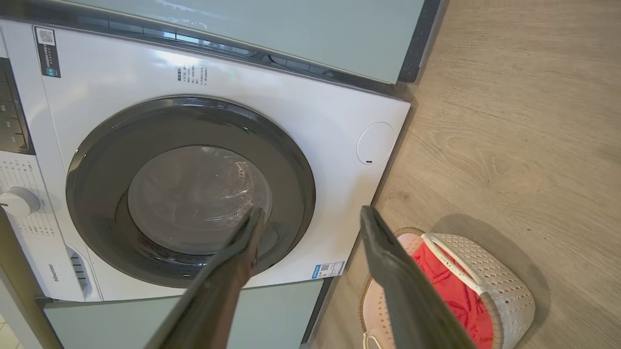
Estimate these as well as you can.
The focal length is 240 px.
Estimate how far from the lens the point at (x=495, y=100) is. 42.6 cm
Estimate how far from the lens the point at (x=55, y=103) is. 37.1 cm
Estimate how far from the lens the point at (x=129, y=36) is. 37.0 cm
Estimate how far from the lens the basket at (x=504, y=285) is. 31.9 cm
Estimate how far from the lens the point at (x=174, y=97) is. 39.2 cm
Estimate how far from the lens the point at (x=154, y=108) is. 38.5 cm
